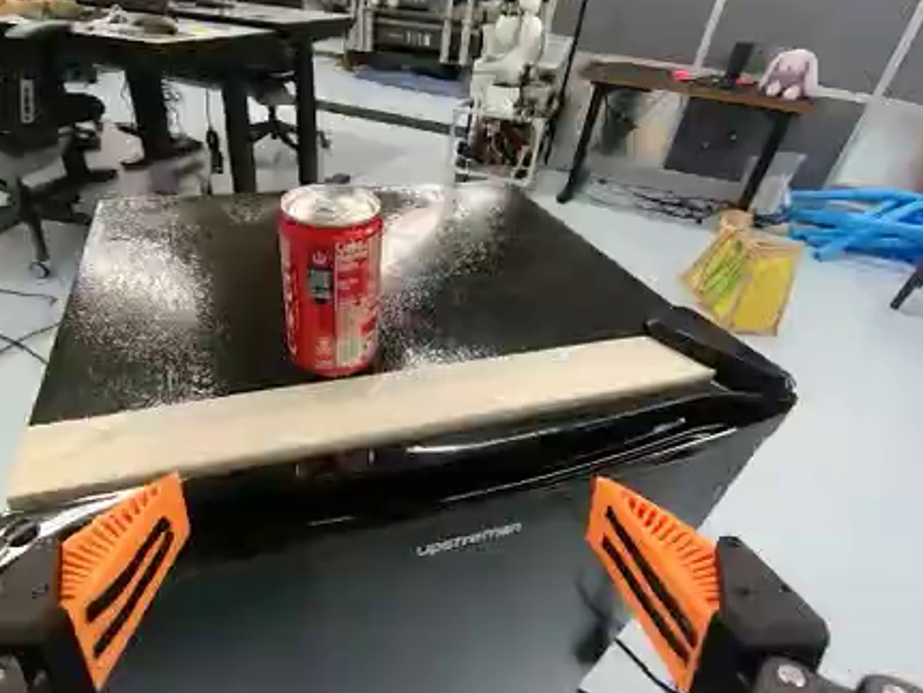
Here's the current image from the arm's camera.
the red drink can physical width:
5.7 centimetres
the red drink can depth value:
29.5 centimetres
length of the red drink can:
11.6 centimetres
est. distance the pale strip to the yellow bag:
209.5 centimetres
